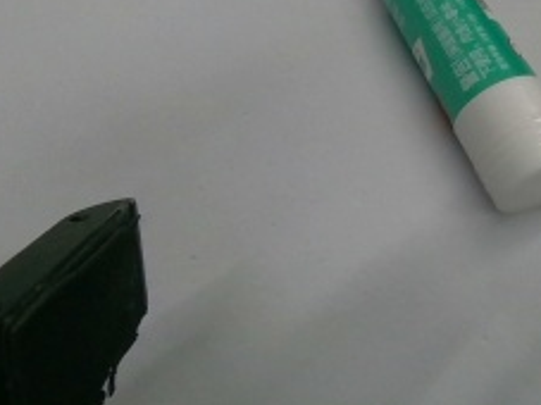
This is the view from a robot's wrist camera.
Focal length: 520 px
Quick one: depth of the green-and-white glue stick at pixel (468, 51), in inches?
approximately 5.1 inches

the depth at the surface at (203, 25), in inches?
approximately 6.7 inches

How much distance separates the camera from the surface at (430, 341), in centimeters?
approximately 11.9 centimeters

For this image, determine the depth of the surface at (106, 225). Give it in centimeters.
approximately 8.2 centimeters

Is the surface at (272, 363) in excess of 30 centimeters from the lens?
no

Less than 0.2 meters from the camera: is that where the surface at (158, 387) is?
yes

